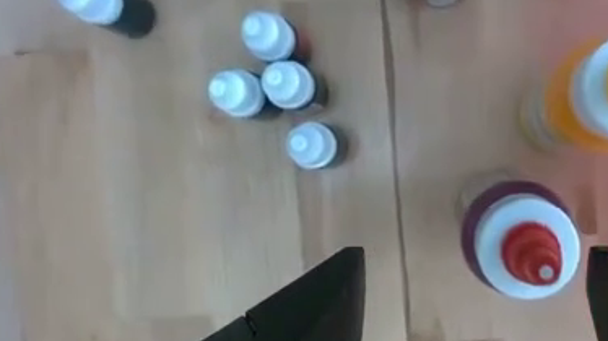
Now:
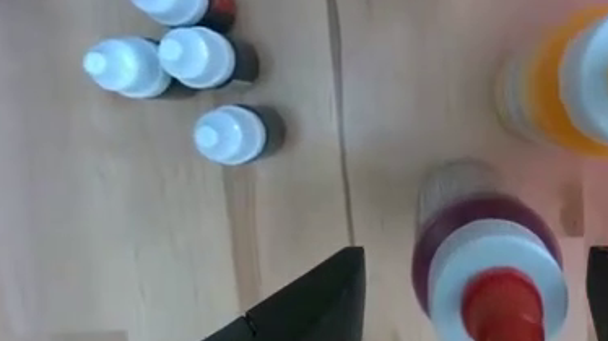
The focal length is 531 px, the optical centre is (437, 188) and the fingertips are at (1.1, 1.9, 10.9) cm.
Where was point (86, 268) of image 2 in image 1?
[181, 261]
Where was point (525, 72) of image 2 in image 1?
[543, 92]
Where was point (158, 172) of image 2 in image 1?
[244, 179]
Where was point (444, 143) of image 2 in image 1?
[478, 154]
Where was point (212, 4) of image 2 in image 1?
[298, 44]
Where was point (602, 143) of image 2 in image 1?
[603, 137]
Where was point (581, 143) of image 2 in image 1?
[588, 138]
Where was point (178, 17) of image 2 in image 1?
[275, 53]
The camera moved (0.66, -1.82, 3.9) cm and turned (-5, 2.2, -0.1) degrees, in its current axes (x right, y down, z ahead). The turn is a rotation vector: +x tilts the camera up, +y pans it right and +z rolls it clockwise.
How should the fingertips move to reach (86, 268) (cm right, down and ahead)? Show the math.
Same point in image 1: (181, 261)
Lens distortion: small
With the camera's turn undone = (181, 261) rotated by (5, -2.2, 0.1) degrees = (158, 215)
Disparity in x = 158 − 86 = 72 px
Pixels from centre = 158 − 437 = -279 px
Depth = (focal length × move right − pixels from centre × move ahead) / disparity = (531 × 0.66 − (-279) × 3.9) / 72 = (350.46 − (-1088.1)) / 72 = 1438.56 / 72 = 20.0 cm
Right of the camera ≈ -13.4 cm
Down from the camera ≈ 3.1 cm
From the fingertips = (right, down, depth) − fingertips = (-13.4, 3.1, 20.0) − (1.1, 1.9, 10.9) = (-14.5, 1.2, 9.1) cm
Between the fingers? no
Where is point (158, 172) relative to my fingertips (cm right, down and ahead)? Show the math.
Same point in image 1: (244, 179)
Lens distortion: small
With the camera's turn undone = (244, 179) rotated by (5, -2.2, 0.1) degrees = (220, 132)
Disparity in x = 220 − 158 = 62 px
Pixels from centre = 220 − 437 = -217 px
Depth = (focal length × move right − pixels from centre × move ahead) / disparity = (531 × 0.66 − (-217) × 3.9) / 62 = (350.46 − (-846.3)) / 62 = 1196.76 / 62 = 19.3 cm
Right of the camera = (x − centre x) × depth / focal length = (158 − 437) × 19.3 / 531 = -10.1 cm
Down from the camera = (y − centre y) × depth / focal length = (172 − 188) × 19.3 / 531 = -0.6 cm
From the fingertips = (right, down, depth) − fingertips = (-10.1, -0.6, 19.3) − (1.1, 1.9, 10.9) = (-11.2, -2.5, 8.4) cm
Between the fingers? no
